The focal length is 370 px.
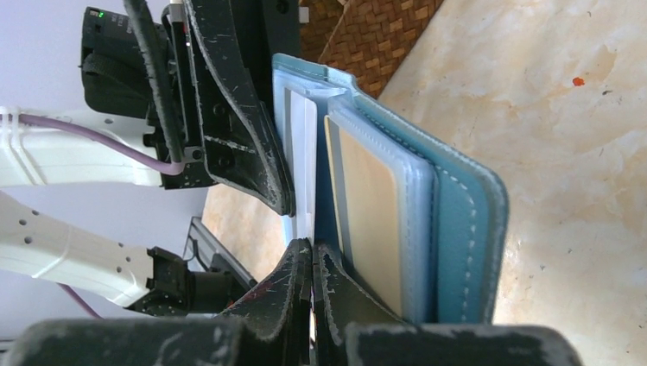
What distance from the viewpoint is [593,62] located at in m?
0.217

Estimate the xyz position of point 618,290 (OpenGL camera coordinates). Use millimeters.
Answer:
(150, -55, -187)

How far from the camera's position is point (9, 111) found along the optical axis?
29.1cm

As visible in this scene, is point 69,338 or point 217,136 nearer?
point 69,338

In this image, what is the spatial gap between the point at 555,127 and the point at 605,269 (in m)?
0.087

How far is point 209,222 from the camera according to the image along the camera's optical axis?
2.446 feet

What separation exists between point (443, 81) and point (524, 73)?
69 millimetres

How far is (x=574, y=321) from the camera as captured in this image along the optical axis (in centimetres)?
20.0

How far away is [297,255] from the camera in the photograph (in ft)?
0.389

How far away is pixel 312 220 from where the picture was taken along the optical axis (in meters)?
0.144

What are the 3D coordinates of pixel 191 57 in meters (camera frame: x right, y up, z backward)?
(-0.069, 0.066, -0.197)

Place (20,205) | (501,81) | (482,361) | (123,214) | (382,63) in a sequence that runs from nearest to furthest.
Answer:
(482,361) < (501,81) < (382,63) < (20,205) < (123,214)

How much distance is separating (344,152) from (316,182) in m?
0.033

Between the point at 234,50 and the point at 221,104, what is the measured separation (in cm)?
3.0

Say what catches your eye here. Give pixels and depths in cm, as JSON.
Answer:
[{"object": "tan card", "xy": [371, 209], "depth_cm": 9.5}, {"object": "white card", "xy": [303, 157], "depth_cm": 14.3}]

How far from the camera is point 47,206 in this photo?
69.3 centimetres

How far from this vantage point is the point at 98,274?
42.2 centimetres

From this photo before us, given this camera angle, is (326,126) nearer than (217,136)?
Yes
